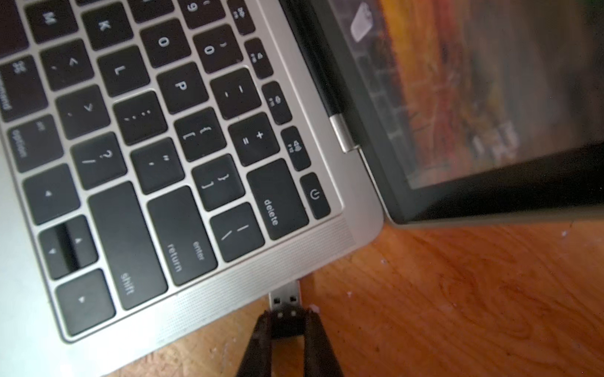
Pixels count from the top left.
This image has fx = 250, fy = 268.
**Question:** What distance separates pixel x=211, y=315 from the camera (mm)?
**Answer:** 87 mm

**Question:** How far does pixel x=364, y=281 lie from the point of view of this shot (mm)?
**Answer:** 105 mm

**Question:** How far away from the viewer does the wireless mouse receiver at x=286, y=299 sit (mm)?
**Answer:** 95 mm

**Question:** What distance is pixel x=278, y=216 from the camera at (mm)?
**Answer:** 94 mm

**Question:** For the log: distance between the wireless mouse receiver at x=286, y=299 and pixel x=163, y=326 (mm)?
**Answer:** 44 mm

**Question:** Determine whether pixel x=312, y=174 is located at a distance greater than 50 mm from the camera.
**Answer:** yes

